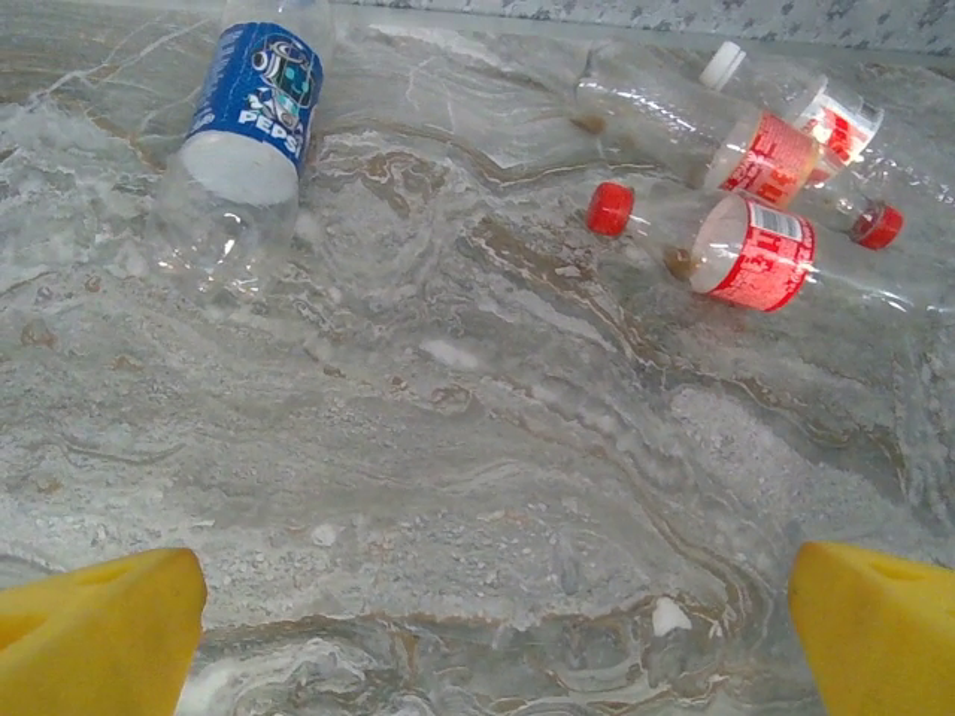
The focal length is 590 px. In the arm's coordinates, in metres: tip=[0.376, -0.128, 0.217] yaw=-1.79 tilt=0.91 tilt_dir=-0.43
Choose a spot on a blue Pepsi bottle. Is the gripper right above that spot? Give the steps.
Blue Pepsi bottle: pixel (254, 105)
Where the gripper would land: (384, 613)
Error right in the picture ≈ -0.085 m
Error up in the picture ≈ 0.227 m
Picture right, in the arm's axes = (cos(yaw), sin(yaw)) = (cos(-1.79), sin(-1.79)) = (-0.217, -0.976)
Picture up, in the arm's axes = (-sin(yaw), cos(yaw)) = (0.976, -0.217)
Move = error right × picture right + error up × picture up = -0.085 × (-0.217, -0.976) + 0.227 × (0.976, -0.217) = (0.240, 0.034) m
Target = tip + move = (0.376, -0.128) + (0.240, 0.034) = (0.616, -0.094) m
Length of the move = √(0.240² + 0.034²) = 0.242 m
Lined up (within 0.02 m)? 0.242 ≥ 0.02, so no
